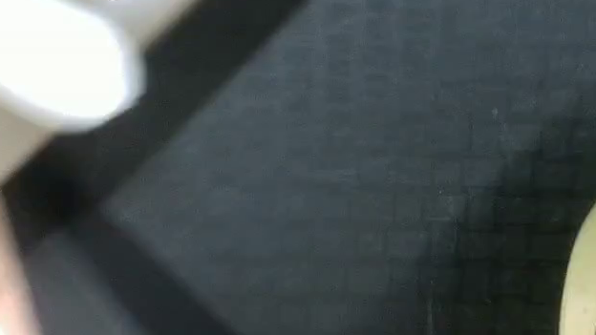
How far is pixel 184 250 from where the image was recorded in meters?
0.247

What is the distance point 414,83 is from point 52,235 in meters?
0.109

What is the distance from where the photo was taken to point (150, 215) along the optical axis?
0.245 m

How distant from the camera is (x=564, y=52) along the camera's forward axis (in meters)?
0.259

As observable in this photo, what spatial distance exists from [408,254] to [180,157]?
73 mm

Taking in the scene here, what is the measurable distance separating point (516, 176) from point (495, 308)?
0.135 feet

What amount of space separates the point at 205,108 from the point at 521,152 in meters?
0.096

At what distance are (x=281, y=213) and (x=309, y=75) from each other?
0.041 m

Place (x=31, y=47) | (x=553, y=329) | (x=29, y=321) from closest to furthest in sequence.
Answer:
(x=31, y=47)
(x=29, y=321)
(x=553, y=329)

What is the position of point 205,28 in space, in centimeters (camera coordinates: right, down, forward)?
(-2.6, -3.9, 24.3)

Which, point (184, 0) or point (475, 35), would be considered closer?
point (184, 0)

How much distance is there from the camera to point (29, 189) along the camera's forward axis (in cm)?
23.2

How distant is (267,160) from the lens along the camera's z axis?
0.248 m

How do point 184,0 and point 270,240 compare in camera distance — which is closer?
point 184,0

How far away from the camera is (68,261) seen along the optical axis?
22.4 cm

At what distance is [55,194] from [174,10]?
0.326 ft

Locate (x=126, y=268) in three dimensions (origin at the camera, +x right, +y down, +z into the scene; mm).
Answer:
(-46, 27, 236)

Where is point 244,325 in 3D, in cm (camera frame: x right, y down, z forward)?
(-1.5, 4.6, 25.2)

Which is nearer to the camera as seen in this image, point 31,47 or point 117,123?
point 31,47

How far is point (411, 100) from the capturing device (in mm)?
253

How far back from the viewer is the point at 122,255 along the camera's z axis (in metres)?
0.238

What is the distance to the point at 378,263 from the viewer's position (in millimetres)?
256

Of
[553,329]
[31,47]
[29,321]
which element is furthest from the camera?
[553,329]
